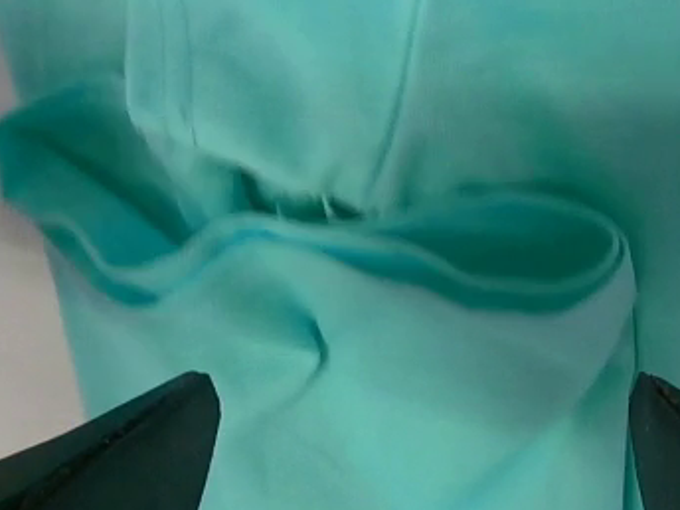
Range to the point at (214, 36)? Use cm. I'd estimate 23.7 cm.
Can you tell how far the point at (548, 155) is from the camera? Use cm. About 19.9 cm from the camera.
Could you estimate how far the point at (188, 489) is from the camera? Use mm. About 136 mm.
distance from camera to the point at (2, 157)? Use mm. It's about 276 mm away.
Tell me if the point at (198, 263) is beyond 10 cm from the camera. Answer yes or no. yes
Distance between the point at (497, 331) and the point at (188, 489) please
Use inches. About 3.9 in, straight-line.
